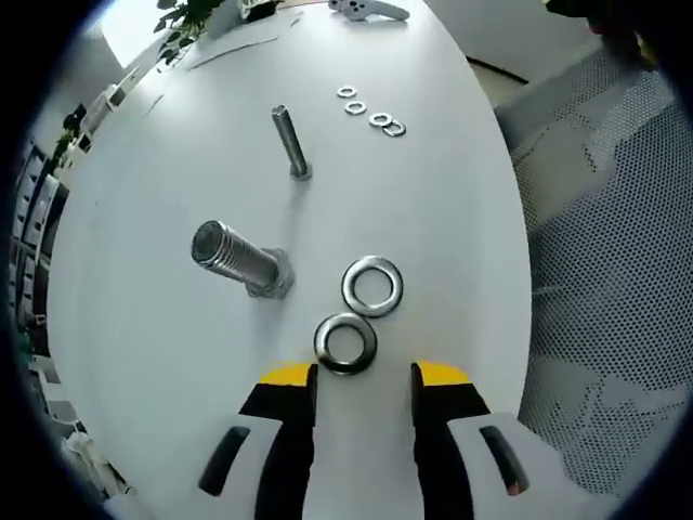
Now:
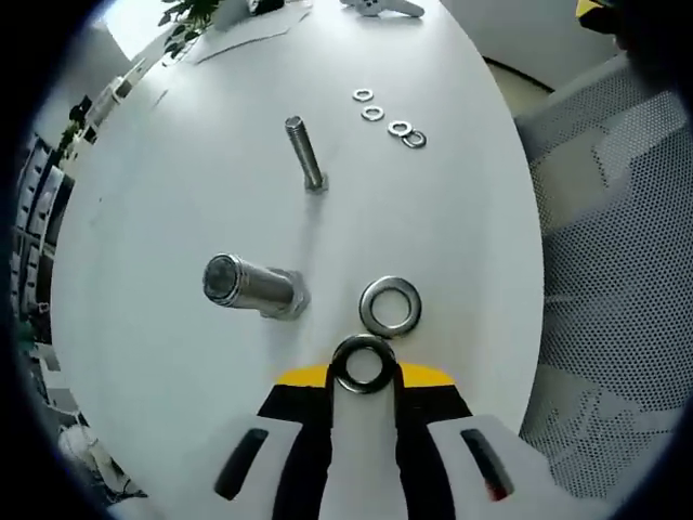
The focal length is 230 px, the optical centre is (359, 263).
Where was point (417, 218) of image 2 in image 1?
[397, 200]
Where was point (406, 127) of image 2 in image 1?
[386, 118]
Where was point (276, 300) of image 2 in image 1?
[261, 274]
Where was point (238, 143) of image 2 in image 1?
[229, 139]
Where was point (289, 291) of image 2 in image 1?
[274, 268]
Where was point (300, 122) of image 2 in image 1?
[285, 110]
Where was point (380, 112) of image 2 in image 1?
[363, 106]
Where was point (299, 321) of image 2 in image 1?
[284, 301]
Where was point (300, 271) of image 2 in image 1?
[285, 250]
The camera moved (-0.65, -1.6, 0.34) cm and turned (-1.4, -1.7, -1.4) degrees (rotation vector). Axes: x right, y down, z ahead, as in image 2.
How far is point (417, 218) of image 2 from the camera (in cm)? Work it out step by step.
In image 1: (397, 200)
Lens distortion: small
Without the rotation = (397, 200) rotated by (1.4, 1.7, 1.4) degrees = (406, 195)
Parallax in y = 195 - 218 = -23 px
Pixels from centre = 195 - 263 = -68 px
Depth = (focal length × move down - pixels from centre × move ahead) / parallax = (230 × (-1.6) - (-68) × 0.34) / (-23) = (-368 - (-23.12)) / (-23) = -344.88 / (-23) = 15.0 cm
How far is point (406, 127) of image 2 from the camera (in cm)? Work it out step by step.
In image 1: (386, 118)
Lens distortion: too large to triangulate
Estimated depth ≈ 16.1 cm
